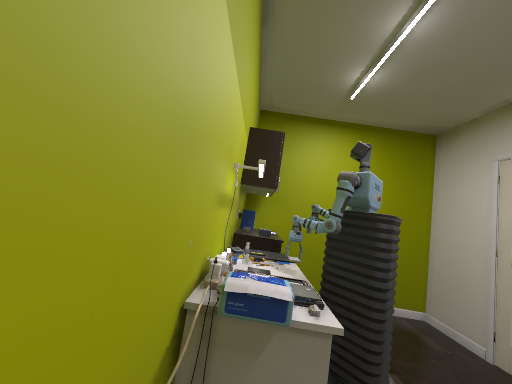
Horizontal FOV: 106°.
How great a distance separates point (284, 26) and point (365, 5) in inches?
22.95

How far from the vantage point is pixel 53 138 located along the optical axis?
0.181 m

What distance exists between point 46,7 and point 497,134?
341.6cm

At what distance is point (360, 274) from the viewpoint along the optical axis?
1.066 m

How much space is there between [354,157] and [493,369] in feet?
7.921

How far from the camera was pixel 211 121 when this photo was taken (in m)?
0.644

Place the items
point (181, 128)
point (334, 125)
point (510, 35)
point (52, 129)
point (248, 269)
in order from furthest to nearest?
point (334, 125) > point (510, 35) > point (248, 269) > point (181, 128) > point (52, 129)

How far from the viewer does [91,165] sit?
0.224 m

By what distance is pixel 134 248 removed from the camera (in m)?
0.331

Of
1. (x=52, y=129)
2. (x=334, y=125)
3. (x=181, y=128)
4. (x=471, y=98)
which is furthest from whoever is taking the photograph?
(x=334, y=125)

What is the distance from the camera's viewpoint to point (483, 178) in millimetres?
2155

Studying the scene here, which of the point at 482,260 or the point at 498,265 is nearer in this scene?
the point at 498,265

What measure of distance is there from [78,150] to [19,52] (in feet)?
0.282

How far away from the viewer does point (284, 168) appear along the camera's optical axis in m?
2.814

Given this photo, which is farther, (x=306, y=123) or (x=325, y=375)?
(x=306, y=123)

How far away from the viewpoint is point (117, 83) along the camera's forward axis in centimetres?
24.3

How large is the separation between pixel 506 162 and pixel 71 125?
327.7 cm

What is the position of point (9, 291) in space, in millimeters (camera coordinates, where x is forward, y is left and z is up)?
(165, 211, -85)

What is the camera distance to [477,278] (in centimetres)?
206.5

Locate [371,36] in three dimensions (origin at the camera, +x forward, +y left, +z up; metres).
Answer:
(1.553, -0.928, 1.249)

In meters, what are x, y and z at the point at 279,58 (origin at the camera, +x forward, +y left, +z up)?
(1.914, -0.233, 1.321)

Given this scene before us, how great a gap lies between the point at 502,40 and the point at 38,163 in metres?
2.616

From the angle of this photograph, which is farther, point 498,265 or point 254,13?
point 498,265
